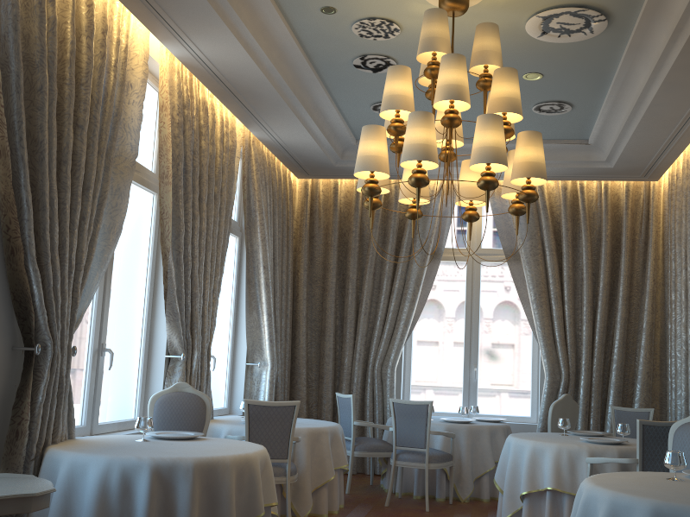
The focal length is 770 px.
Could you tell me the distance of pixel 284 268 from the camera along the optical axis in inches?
405

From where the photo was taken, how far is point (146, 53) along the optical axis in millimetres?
6545

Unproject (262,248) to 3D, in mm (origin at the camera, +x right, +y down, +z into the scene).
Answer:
(-986, -124, 9283)

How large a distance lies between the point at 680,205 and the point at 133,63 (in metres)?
6.60

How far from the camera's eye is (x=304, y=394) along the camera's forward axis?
1048 centimetres

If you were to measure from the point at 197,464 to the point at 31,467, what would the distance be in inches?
41.3

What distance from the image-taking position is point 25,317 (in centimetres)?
498

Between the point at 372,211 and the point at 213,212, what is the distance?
248cm

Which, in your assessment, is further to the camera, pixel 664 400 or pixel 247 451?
pixel 664 400

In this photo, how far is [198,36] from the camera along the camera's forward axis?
6.39m

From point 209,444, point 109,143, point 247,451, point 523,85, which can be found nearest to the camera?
point 247,451

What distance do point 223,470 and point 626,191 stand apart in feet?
24.3

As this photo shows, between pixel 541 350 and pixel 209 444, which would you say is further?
pixel 541 350

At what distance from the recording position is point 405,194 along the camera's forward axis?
613 centimetres

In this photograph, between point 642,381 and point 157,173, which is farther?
point 642,381

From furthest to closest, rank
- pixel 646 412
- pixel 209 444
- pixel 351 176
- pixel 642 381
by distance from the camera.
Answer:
pixel 351 176 > pixel 642 381 > pixel 646 412 > pixel 209 444

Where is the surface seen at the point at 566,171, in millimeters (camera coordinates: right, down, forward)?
(2870, -1132, 9840)

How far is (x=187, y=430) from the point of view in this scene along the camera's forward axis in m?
6.33

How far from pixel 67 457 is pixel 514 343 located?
43.6 feet

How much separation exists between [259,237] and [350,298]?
188 centimetres

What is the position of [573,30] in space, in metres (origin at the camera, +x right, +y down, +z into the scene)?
(1.92, -1.91, 6.37)

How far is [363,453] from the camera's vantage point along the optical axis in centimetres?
867

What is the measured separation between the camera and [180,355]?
7324 millimetres
